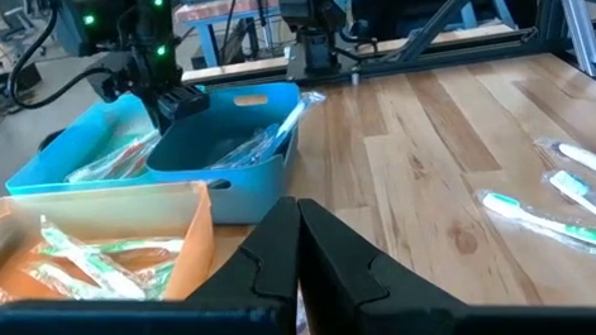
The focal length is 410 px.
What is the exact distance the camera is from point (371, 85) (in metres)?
0.69

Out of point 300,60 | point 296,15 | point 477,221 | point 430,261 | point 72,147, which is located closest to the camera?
point 430,261

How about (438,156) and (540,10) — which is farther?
(540,10)

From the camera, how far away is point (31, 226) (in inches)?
16.60

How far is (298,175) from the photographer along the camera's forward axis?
494 mm

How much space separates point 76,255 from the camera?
387mm

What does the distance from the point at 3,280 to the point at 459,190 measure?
470 millimetres

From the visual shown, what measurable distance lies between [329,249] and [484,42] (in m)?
0.75

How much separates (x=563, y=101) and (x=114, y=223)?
1.842 ft

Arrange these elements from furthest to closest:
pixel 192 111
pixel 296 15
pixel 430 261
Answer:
pixel 296 15, pixel 192 111, pixel 430 261

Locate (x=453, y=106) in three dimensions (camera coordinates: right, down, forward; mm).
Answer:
(212, -84, 582)

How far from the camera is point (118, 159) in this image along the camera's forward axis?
555mm

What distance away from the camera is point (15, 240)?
42.5cm

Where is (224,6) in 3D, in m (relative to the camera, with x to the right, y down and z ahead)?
(-0.304, -0.664, 1.644)

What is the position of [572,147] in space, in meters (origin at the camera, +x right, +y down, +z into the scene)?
(0.285, -0.022, 0.453)

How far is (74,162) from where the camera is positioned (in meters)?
0.55

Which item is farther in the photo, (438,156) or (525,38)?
(525,38)

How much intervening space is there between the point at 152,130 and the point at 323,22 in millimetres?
326

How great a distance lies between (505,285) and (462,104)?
0.32m

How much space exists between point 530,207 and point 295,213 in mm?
365

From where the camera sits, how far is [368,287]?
6.4cm

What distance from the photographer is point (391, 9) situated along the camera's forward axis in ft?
5.96

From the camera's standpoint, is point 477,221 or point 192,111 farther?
point 192,111
